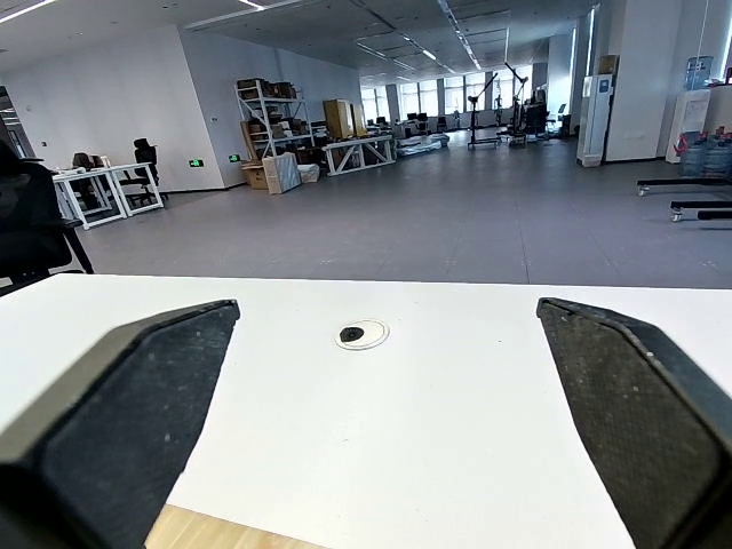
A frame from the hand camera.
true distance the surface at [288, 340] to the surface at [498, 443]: 9in.
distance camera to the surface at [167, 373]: 3in.
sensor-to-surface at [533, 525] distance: 7in.
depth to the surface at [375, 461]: 9in.
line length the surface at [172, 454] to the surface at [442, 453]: 8in.
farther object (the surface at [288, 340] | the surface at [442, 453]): The surface at [288, 340].
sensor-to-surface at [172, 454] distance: 3in.
